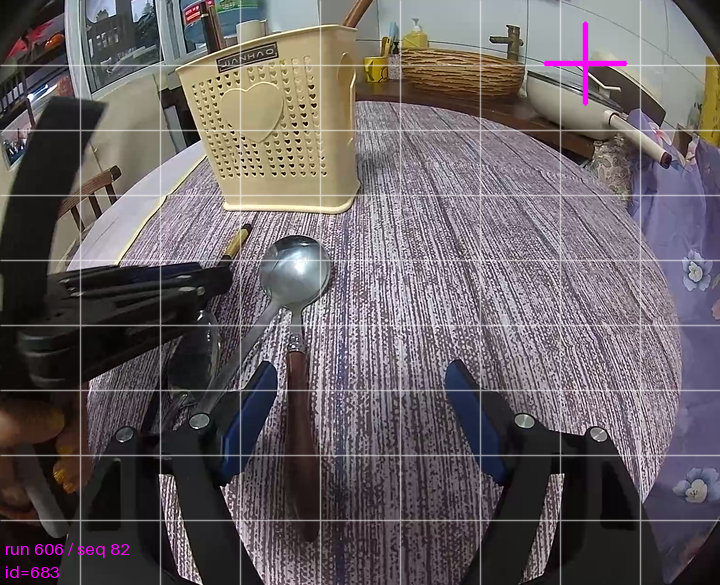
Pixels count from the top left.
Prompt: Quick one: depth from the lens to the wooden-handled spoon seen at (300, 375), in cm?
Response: 13.3

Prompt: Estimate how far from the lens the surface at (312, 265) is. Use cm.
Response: 16.8

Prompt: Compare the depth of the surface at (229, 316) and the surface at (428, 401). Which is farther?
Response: surface at (229, 316)

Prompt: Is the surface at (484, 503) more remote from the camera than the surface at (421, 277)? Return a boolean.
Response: false

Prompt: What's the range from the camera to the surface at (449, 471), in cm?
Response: 10.3

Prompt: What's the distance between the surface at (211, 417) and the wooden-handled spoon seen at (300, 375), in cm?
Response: 6.3

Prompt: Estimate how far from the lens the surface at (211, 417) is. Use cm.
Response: 7.3

